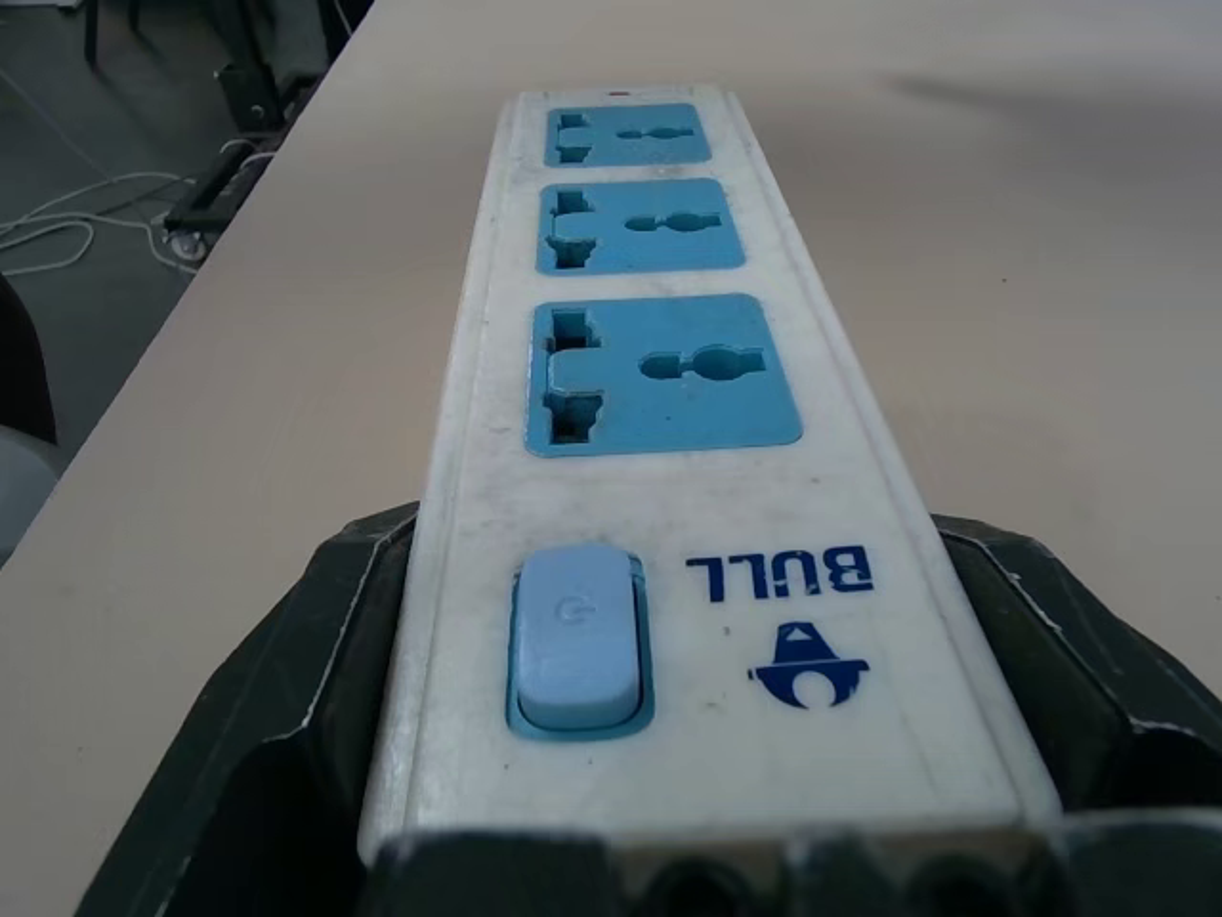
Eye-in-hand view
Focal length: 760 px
How wide is the pale blue switch, so I know how far to open the claw? -> 10 millimetres.
How far is the pale blue switch from me, looking through this camera? -> 64 millimetres.
What's the overall length of the pale blue switch? -> 16 millimetres.
From where this photo was taken, how far away is the power strip? -> 74 millimetres.
